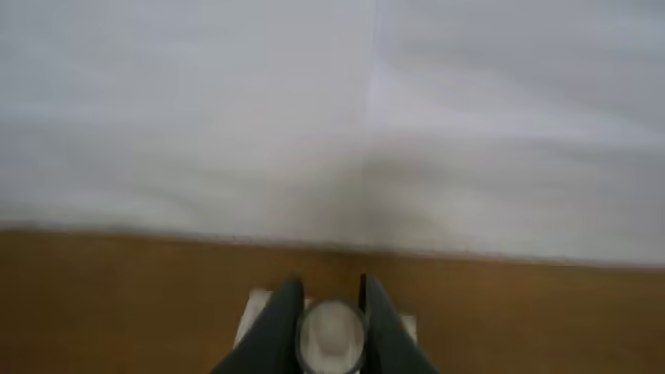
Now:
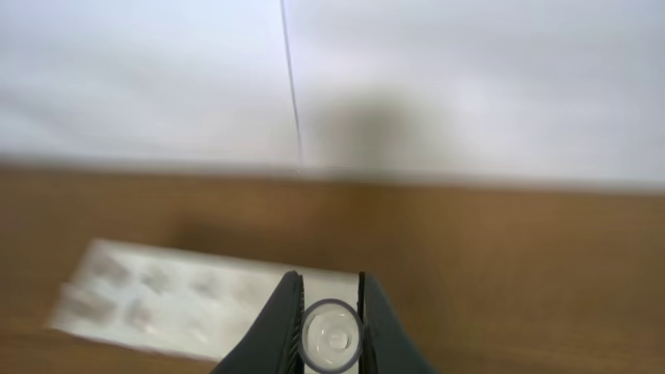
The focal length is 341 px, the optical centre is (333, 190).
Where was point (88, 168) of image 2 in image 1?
[196, 239]
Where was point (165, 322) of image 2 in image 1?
hidden
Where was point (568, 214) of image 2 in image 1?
[553, 282]
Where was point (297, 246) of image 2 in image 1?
[353, 301]
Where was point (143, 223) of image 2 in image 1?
[240, 281]
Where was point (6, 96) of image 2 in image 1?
[166, 192]
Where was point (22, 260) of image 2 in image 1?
[155, 306]
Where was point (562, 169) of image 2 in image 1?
[545, 248]
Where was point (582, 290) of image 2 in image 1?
[565, 340]
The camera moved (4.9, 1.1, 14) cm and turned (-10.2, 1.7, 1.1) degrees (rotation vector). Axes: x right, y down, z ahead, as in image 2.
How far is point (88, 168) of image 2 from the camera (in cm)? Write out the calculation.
Match in image 1: (196, 239)
Lens distortion: small
Corrected for the turn = (196, 239) rotated by (10.2, -1.7, -1.1) degrees = (186, 181)
Shift in x = 186 - 88 = 98 px
Pixels from centre = 186 - 333 = -147 px
Depth = (focal length * move right - pixels from centre * move ahead) / shift = (341 * 4.9 - (-147) * 14) / 98 = (1670.9 - (-2058)) / 98 = 3728.9 / 98 = 38.1 cm
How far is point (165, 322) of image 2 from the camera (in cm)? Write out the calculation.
Match in image 1: hidden, so can't triangulate
Estimated depth ~ 20.4 cm
